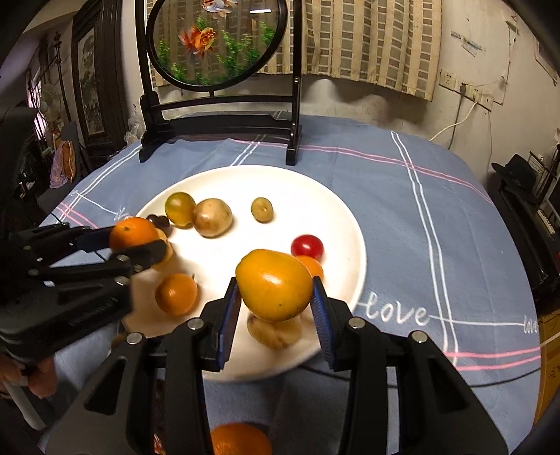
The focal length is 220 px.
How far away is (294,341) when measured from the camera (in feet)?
0.46

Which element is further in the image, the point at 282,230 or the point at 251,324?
the point at 282,230

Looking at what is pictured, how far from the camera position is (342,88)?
0.80m

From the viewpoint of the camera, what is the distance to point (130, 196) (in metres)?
0.29

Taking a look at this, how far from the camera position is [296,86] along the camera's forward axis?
0.32 meters

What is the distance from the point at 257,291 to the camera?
0.10 meters

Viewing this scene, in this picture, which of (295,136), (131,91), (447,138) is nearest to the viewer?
(295,136)

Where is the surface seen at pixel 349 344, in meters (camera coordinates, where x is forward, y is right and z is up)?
(0.069, 0.027, -0.044)

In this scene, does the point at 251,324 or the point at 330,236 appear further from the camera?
the point at 330,236

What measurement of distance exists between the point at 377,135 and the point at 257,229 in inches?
14.87

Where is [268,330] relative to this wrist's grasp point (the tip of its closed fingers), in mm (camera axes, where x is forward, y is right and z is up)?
(8, -7, -34)

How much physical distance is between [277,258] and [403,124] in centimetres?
104.4

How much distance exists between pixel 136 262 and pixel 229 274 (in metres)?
0.10

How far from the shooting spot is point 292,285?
0.328 feet

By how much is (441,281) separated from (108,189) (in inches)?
21.66

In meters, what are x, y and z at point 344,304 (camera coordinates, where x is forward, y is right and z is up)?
(0.092, 0.031, -0.035)

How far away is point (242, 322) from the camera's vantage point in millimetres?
169

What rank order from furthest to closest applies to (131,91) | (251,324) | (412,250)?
(131,91) → (412,250) → (251,324)

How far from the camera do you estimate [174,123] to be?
16.52 inches

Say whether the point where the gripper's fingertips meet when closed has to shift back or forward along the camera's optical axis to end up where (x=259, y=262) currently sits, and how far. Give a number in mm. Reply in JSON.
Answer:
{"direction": "back", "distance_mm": 22}

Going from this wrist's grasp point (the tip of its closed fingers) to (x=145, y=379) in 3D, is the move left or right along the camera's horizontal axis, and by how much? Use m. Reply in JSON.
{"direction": "left", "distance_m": 0.046}

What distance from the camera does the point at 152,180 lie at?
0.32m

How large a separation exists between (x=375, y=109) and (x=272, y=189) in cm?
86.6

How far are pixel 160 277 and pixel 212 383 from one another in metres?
0.12

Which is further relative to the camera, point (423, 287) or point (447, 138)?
point (447, 138)

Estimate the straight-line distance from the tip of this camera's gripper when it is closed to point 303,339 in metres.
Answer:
0.05

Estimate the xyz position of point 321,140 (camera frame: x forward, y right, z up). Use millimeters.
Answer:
(411, 92, 181)
